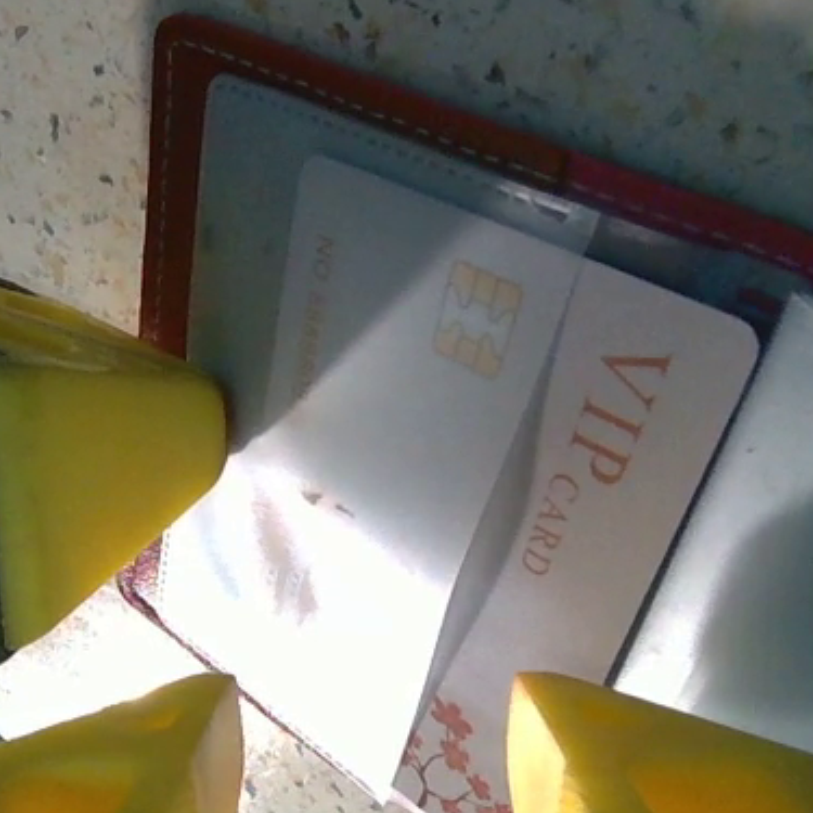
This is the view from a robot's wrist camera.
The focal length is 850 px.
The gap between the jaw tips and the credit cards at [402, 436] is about 3 cm.
